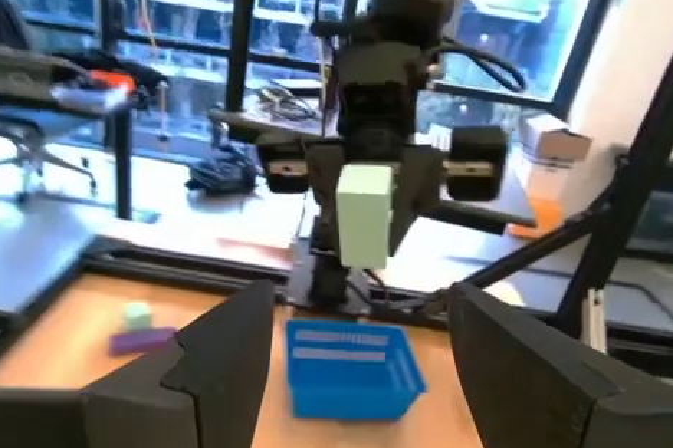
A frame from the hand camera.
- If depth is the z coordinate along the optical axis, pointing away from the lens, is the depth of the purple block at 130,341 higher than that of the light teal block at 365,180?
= yes
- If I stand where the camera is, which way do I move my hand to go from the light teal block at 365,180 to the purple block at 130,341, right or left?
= left
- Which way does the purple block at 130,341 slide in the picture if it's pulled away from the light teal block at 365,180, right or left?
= left
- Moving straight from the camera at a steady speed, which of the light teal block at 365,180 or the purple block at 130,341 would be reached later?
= the purple block
